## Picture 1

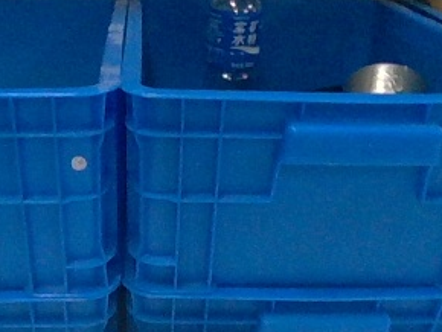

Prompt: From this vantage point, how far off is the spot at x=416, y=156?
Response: That's 16.8 inches.

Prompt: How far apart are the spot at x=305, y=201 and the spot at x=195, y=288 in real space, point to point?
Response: Close to 4.1 inches.

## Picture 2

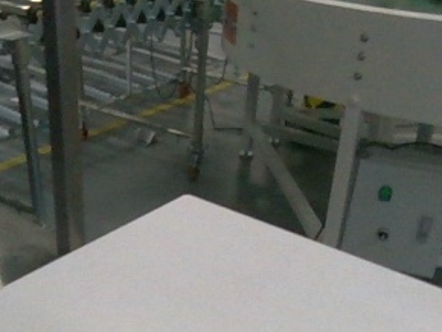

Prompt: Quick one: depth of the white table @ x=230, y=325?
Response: Its depth is about 20.8 inches.

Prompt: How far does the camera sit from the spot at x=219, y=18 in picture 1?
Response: 28.3 inches or so.

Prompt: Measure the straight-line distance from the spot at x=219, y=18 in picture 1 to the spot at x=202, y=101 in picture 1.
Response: Just about 13.3 inches.

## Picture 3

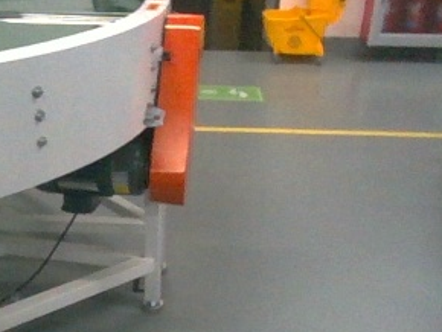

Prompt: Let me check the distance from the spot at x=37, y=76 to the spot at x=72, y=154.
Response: Estimated: 6.5 inches.

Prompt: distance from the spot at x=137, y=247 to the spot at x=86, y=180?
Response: 17.9 inches or so.

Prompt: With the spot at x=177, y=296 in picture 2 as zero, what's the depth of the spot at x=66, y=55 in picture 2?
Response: 17.0 inches more distance.

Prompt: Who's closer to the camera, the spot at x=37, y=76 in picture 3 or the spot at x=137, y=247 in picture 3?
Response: Closer: the spot at x=37, y=76 in picture 3

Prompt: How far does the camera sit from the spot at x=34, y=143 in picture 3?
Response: Its depth is about 42.0 inches.

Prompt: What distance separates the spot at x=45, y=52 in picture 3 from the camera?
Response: It's 41.6 inches away.

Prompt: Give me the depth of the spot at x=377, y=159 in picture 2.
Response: The camera is 65.8 inches from the spot at x=377, y=159 in picture 2.

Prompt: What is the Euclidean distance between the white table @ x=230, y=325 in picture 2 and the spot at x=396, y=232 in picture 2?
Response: Best guess: 50.4 inches.

